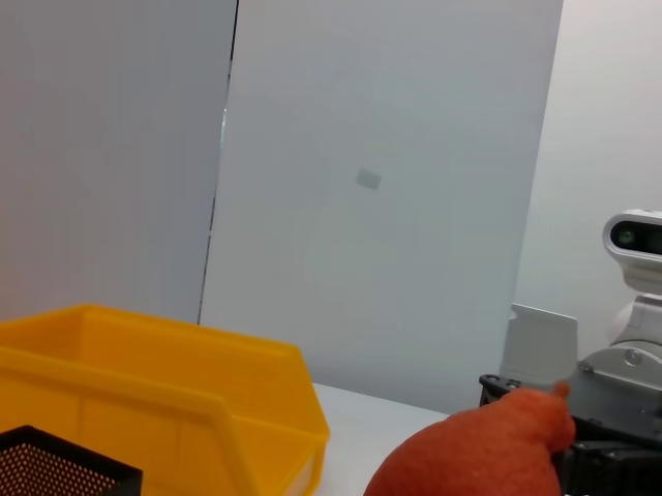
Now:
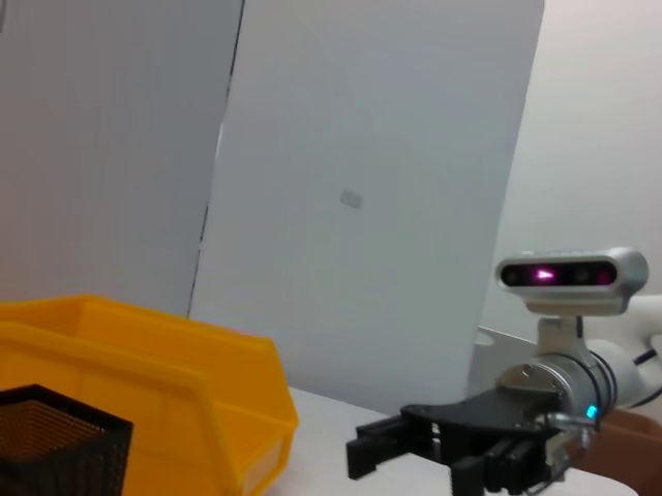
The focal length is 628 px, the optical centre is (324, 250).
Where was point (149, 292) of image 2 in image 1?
[158, 292]
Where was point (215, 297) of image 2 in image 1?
[228, 291]
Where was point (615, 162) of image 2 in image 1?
[635, 123]
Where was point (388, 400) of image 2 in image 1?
[418, 391]
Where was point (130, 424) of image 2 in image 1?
[140, 471]
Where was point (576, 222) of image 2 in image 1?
[597, 188]
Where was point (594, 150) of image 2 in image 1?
[612, 111]
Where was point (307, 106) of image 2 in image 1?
[315, 82]
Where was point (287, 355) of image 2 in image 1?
[307, 350]
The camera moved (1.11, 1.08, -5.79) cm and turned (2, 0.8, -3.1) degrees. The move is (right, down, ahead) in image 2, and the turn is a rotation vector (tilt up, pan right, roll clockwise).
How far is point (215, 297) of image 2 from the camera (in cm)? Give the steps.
Same point in image 1: (228, 291)
Lens distortion: small
With the camera's turn undone = (228, 291) rotated by (-2, -0.8, 3.1) degrees = (216, 308)
Disparity in y = 308 - 297 = 11 px
Pixels from centre = 308 - 250 = 58 px
Depth = (focal length * move down - pixels from centre * move ahead) / disparity = (628 * 1.08 - 58 * (-5.79)) / 11 = (678.24 - (-335.82)) / 11 = 1014.06 / 11 = 92.2 cm
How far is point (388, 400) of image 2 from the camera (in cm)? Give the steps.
Same point in image 1: (418, 391)
Lens distortion: small
With the camera's turn undone = (418, 391) rotated by (-2, -0.8, 3.1) degrees = (401, 419)
Disparity in y = 419 - 400 = 19 px
Pixels from centre = 419 - 250 = 169 px
Depth = (focal length * move down - pixels from centre * move ahead) / disparity = (628 * 1.08 - 169 * (-5.79)) / 19 = (678.24 - (-978.51)) / 19 = 1656.75 / 19 = 87.2 cm
